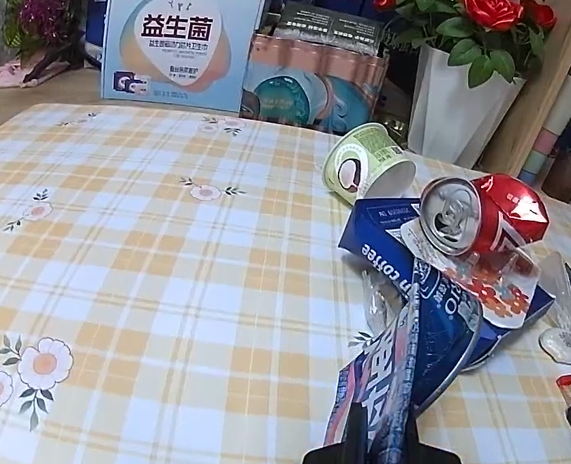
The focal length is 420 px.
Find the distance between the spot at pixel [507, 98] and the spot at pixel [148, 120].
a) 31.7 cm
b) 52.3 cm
b
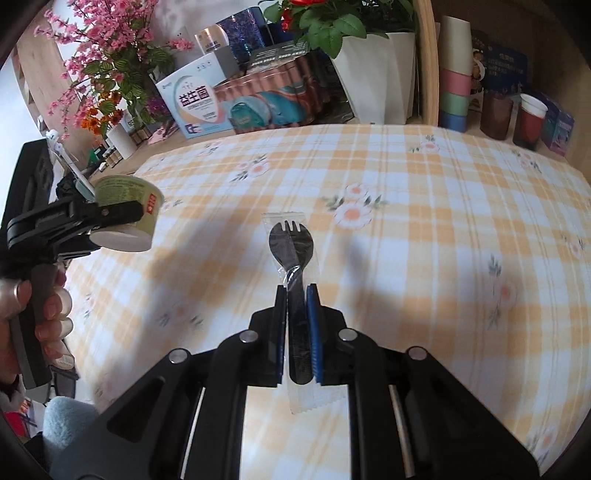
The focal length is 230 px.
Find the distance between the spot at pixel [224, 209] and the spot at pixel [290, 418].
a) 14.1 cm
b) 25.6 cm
b
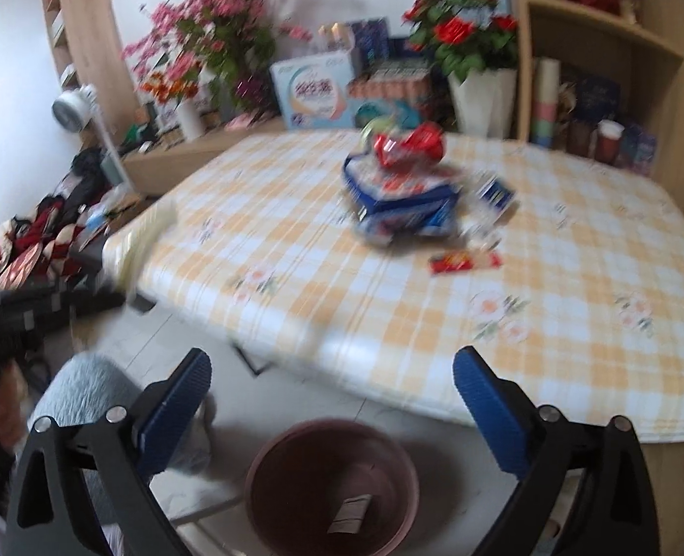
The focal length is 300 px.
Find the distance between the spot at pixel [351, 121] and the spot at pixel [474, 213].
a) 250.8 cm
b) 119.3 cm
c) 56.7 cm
c
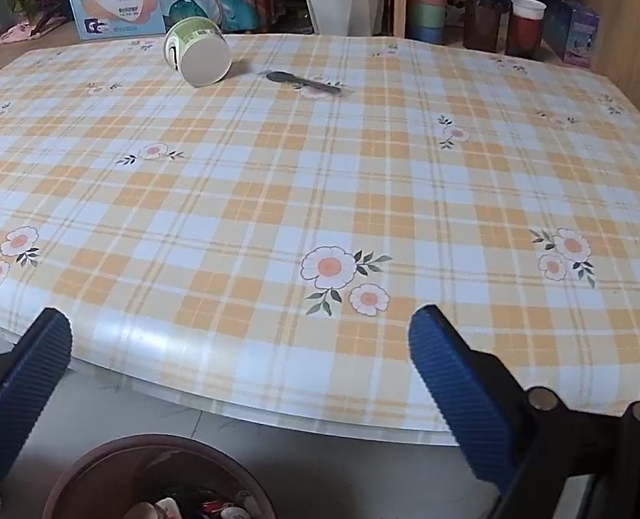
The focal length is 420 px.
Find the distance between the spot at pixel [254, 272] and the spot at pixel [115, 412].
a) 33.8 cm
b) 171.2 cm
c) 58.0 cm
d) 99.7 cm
c
